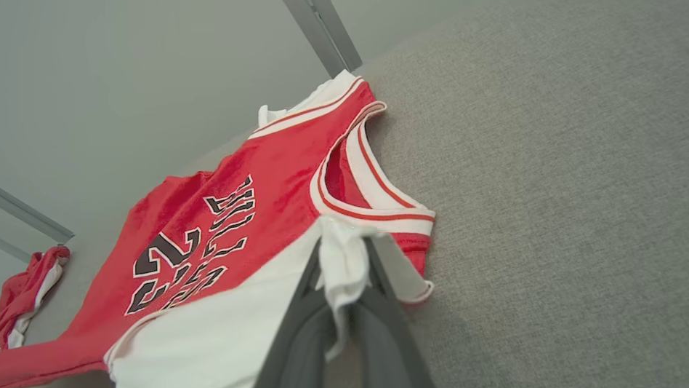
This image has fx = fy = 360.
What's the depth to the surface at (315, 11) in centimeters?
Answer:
approximately 71.0 cm
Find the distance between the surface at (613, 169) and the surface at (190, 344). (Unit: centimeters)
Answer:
approximately 23.8 cm
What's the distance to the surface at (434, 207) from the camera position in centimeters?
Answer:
approximately 25.1 cm
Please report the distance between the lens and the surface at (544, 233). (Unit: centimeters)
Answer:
approximately 20.4 cm
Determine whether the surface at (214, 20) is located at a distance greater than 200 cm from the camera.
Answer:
no
